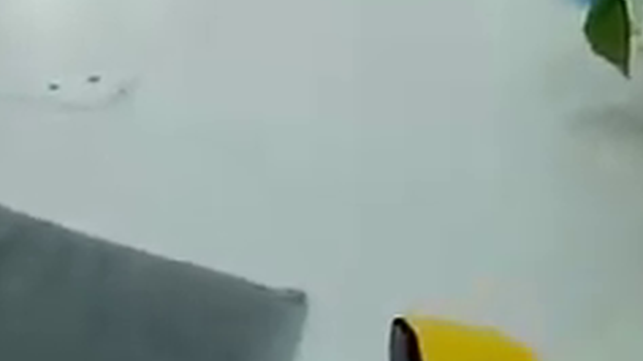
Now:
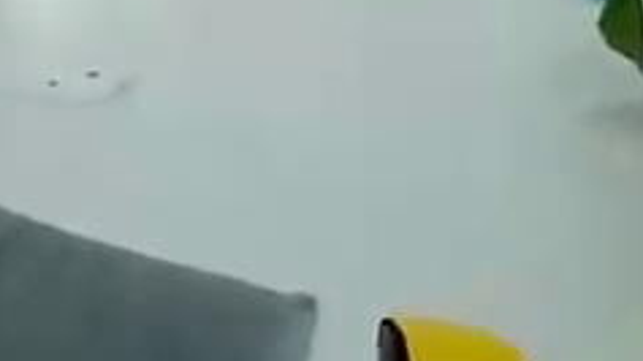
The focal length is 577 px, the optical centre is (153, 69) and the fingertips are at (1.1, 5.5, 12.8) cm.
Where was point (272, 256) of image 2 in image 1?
[269, 253]
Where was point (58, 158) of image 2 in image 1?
[59, 161]
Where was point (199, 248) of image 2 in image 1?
[198, 246]
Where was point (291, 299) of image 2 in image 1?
[282, 294]
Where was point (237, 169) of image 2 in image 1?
[233, 171]
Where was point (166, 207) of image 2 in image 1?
[165, 207]
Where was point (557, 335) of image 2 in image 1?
[551, 332]
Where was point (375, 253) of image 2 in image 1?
[369, 251]
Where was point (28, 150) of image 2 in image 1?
[30, 153]
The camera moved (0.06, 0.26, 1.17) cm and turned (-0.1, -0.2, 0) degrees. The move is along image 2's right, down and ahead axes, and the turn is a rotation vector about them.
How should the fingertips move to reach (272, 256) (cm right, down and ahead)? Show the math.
Match in image 1: (269, 253)
Lens distortion: small
Without the rotation = (269, 253) rotated by (0.1, 0.2, 0) degrees = (271, 252)
Disparity in y = 252 − 256 = -4 px, too small to triangulate
Depth ≈ 24.6 cm
Right of the camera ≈ 5.3 cm
Down from the camera ≈ 8.4 cm
From the fingertips = (right, down, depth) − fingertips = (5.3, 8.4, 24.6) − (1.1, 5.5, 12.8) = (4.2, 2.9, 11.8) cm
Would closing now pinch that exact spot? no
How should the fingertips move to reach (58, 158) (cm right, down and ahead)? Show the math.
Match in image 1: (59, 161)
Lens distortion: small
Without the rotation = (59, 161) rotated by (0.1, 0.2, 0) degrees = (61, 160)
Disparity in x = 61 − 58 = 3 px, too small to triangulate
Depth ≈ 35.1 cm
Right of the camera ≈ -5.9 cm
Down from the camera ≈ 5.6 cm
From the fingertips = (right, down, depth) − fingertips = (-5.9, 5.6, 35.1) − (1.1, 5.5, 12.8) = (-7.0, 0.1, 22.3) cm
Would closing now pinch that exact spot? no
